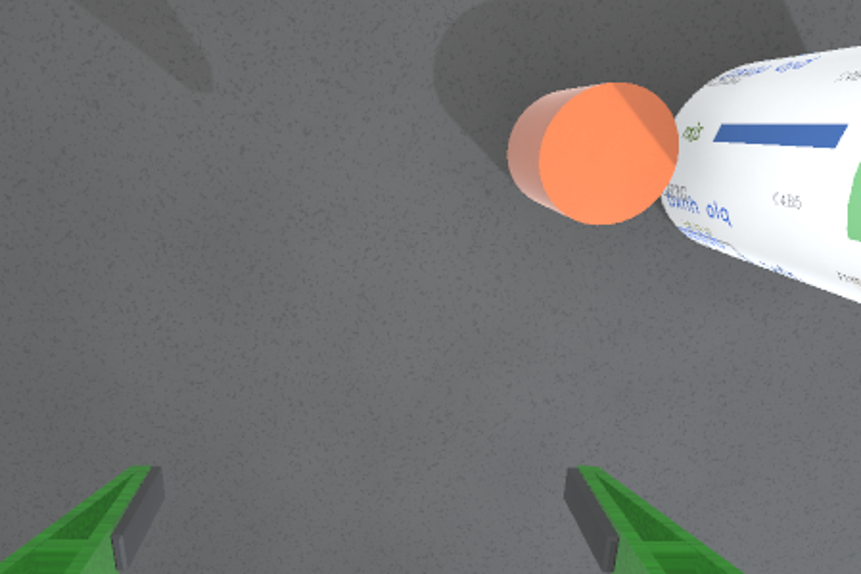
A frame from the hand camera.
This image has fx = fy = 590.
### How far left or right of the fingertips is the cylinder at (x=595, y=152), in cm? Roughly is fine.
7 cm right

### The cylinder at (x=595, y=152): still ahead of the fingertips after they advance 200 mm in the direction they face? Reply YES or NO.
NO

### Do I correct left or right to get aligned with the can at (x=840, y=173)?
right

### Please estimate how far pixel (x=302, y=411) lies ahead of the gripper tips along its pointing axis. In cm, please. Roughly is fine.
about 13 cm

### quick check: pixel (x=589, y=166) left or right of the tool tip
right

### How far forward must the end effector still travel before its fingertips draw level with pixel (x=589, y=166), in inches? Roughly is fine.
about 3 in

